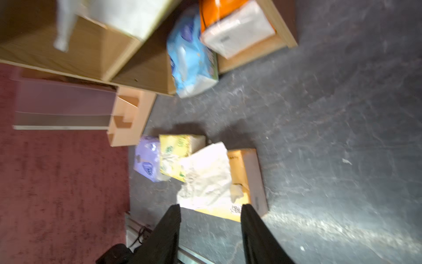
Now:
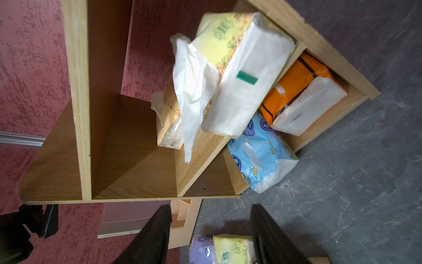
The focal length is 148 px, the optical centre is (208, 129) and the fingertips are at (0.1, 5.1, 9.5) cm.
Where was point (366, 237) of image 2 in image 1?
[291, 133]
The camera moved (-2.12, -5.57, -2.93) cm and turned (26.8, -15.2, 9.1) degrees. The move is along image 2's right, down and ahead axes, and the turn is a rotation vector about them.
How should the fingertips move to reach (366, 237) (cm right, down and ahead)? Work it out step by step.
Same point in image 1: (291, 133)
Lens distortion: small, but non-square pixels can throw off triangulation
Depth ≈ 18.7 cm
Right of the camera ≈ 20.0 cm
Down from the camera ≈ 12.8 cm
From the fingertips = (right, down, depth) − fingertips = (20.0, 12.8, 18.7) − (0.1, 5.1, 9.5) = (19.9, 7.7, 9.2) cm
Is that point where the fingertips would close? no
